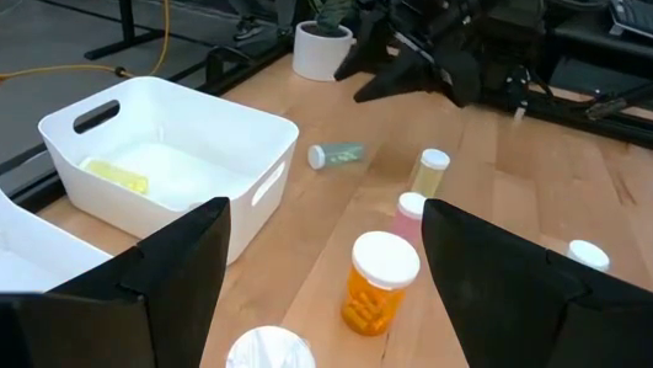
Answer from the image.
| distant one of the orange bottle located at (384, 270), the pinkish bottle located at (406, 227) | The pinkish bottle. |
| width of the orange bottle located at (384, 270) in scene | 3.7 cm. |
| camera range to the yellowish bottle located at (433, 160) | 38.2 cm. |
| the orange bottle located at (384, 270) tip-to-tip length | 7.5 cm. |
